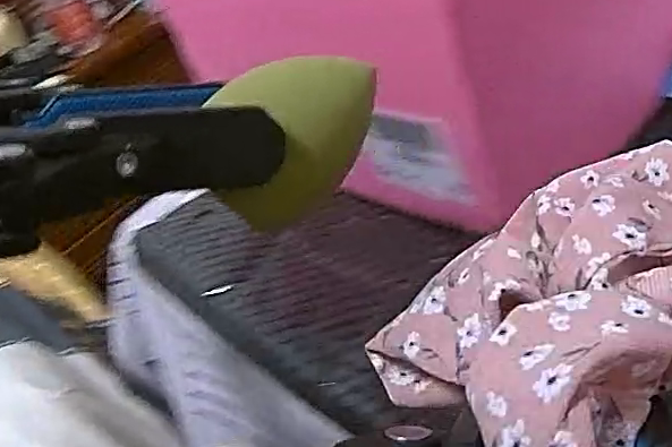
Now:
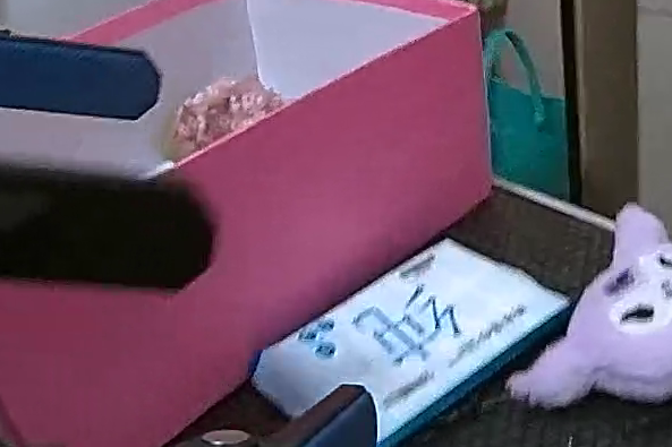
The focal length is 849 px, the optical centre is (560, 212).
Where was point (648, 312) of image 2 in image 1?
out of view
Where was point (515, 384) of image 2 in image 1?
out of view
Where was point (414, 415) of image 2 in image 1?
out of view
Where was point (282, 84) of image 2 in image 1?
out of view
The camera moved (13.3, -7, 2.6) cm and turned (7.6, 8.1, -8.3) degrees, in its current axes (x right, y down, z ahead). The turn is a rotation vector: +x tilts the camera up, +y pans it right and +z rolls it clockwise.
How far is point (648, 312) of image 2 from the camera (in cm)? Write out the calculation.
Match in image 1: out of view, so can't triangulate
Depth by eye ≈ 32.9 cm
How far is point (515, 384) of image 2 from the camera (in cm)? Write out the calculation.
Match in image 1: out of view, so can't triangulate
Depth by eye ≈ 33.2 cm
